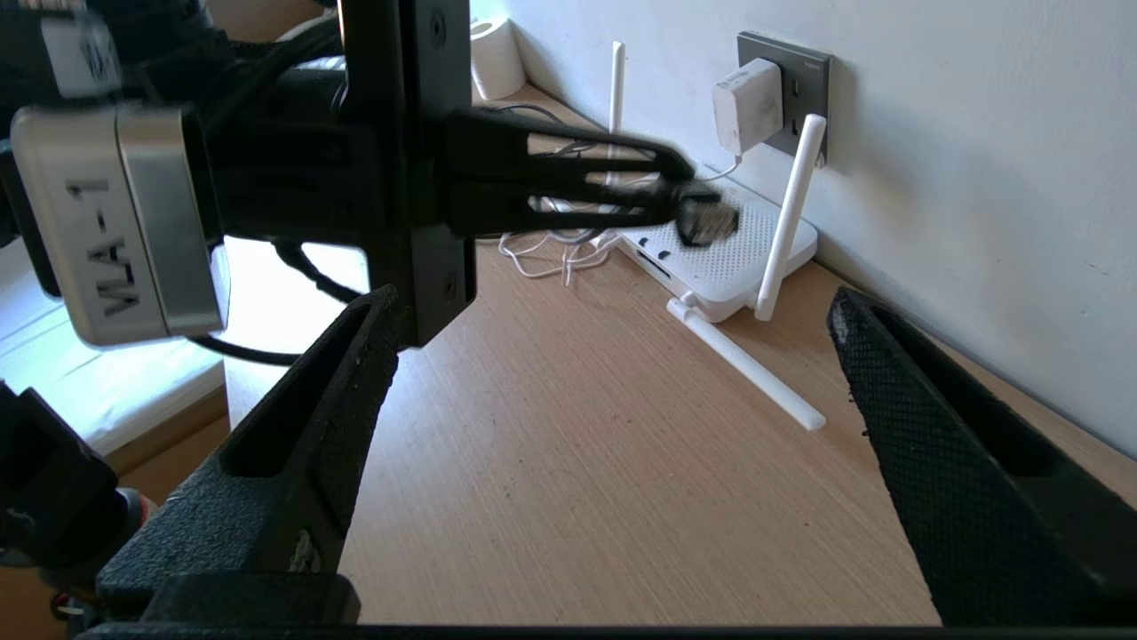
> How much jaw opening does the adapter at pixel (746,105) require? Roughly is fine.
Somewhere near 5 cm.
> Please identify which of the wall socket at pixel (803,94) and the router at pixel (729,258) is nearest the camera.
Should be the wall socket.
